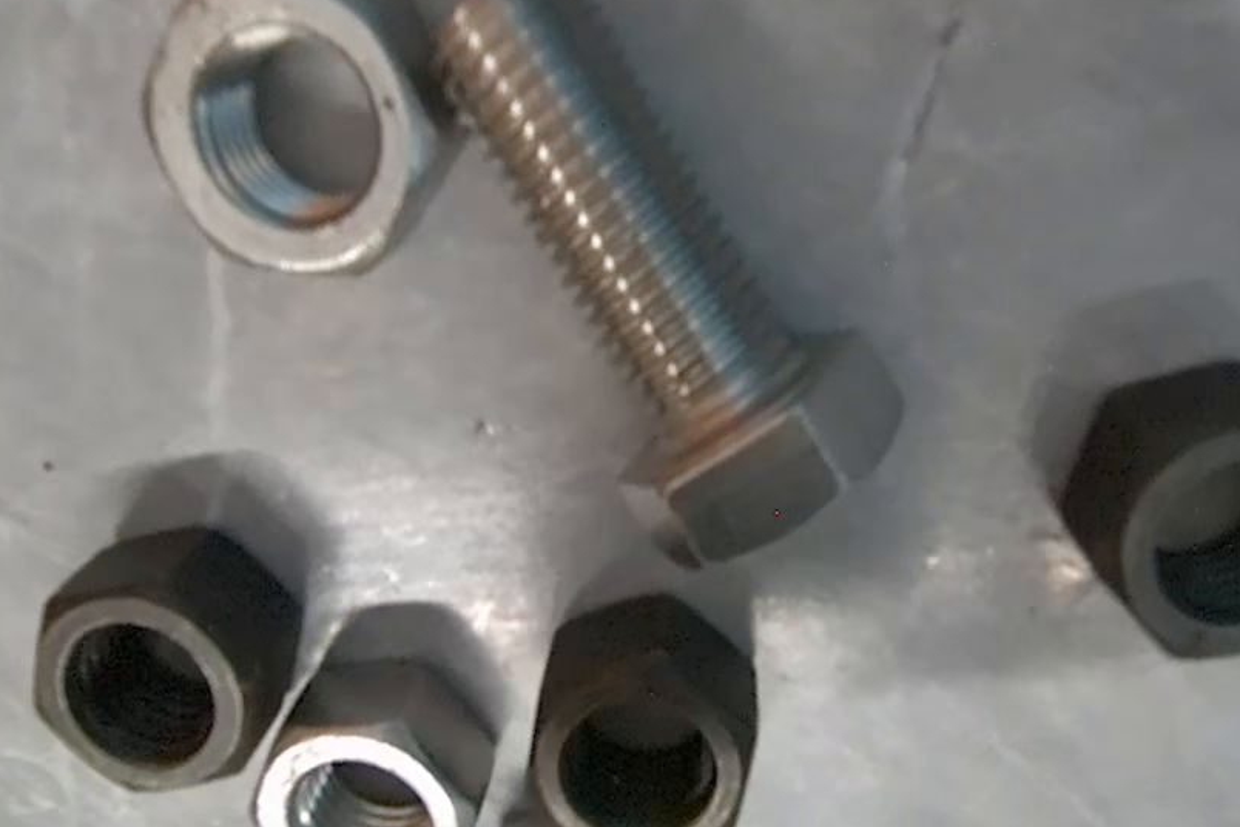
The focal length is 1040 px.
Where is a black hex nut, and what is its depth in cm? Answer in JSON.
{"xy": [643, 764], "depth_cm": 11.9}
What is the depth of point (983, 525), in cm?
11.3
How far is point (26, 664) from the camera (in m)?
0.126
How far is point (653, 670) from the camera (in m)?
0.107
